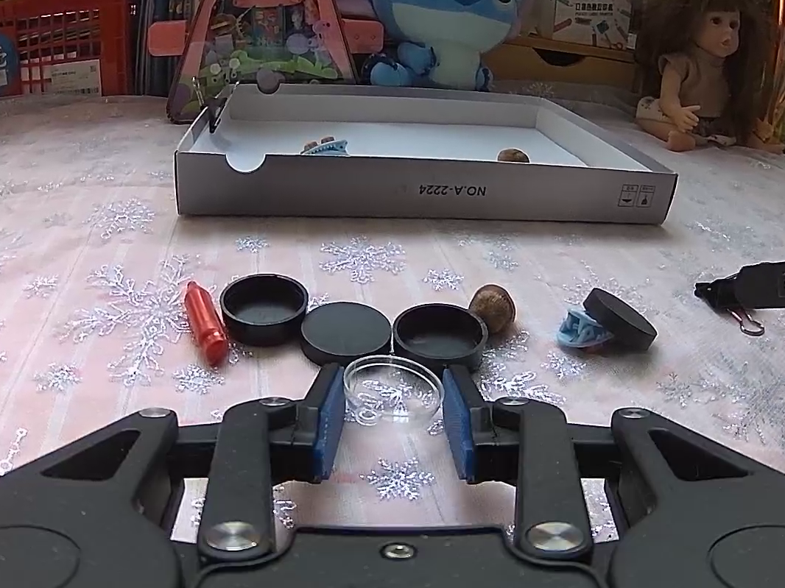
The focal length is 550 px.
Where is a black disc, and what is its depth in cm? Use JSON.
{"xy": [342, 333], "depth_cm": 19.6}
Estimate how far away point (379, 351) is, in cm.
19.1
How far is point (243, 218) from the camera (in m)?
0.284
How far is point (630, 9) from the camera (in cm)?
63.9
